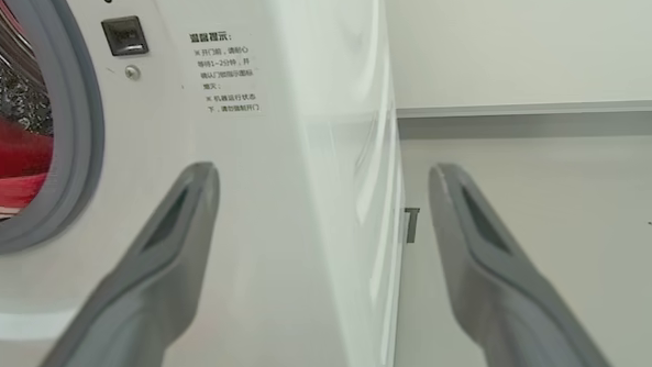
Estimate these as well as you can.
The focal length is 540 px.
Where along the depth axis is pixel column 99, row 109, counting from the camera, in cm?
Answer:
about 30.4cm
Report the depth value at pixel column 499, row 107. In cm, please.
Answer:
about 90.6cm
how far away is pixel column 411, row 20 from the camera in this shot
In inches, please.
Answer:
about 32.8in
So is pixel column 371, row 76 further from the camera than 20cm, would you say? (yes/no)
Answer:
yes
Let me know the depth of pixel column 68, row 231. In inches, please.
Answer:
about 14.6in
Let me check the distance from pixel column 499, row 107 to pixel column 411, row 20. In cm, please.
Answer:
about 21.2cm
